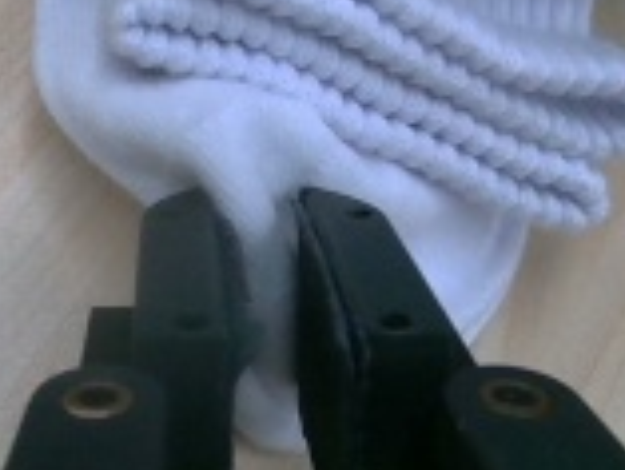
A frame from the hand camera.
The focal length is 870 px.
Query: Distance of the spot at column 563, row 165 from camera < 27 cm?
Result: Yes.
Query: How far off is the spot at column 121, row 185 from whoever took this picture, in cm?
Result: It's 11.4 cm away.
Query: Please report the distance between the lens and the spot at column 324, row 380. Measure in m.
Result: Somewhere near 0.082 m.
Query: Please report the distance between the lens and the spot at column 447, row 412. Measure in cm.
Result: I'd say 7.0 cm.
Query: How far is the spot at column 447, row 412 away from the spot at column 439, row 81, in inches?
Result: About 1.9 in apart.
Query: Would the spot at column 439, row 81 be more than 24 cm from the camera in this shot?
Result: No.
